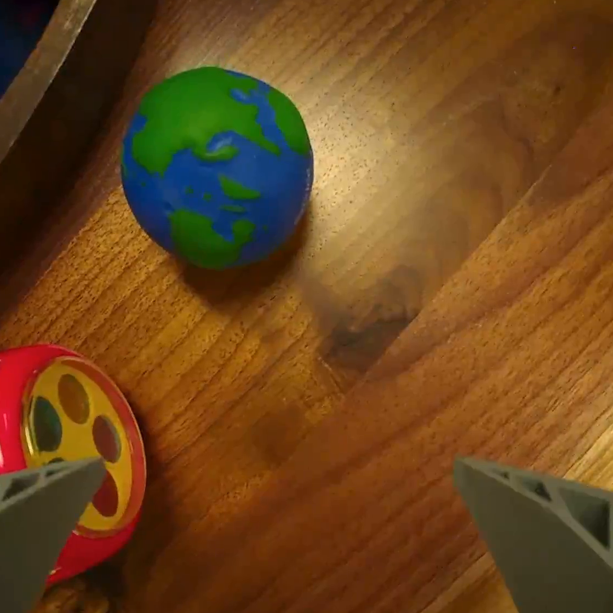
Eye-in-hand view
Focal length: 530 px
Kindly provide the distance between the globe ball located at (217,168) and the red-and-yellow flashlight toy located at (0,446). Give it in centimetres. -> approx. 9.7 centimetres
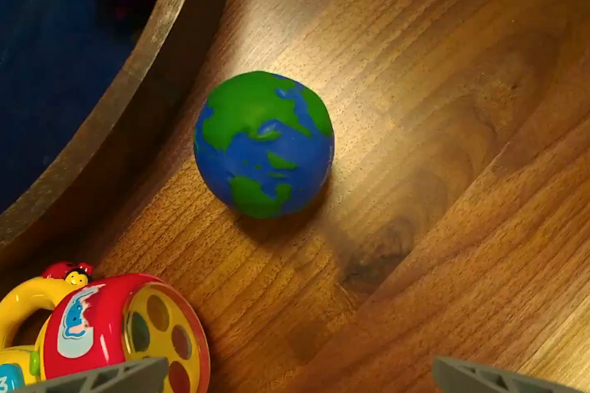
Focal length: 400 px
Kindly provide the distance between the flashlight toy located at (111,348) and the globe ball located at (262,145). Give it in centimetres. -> approx. 9.6 centimetres
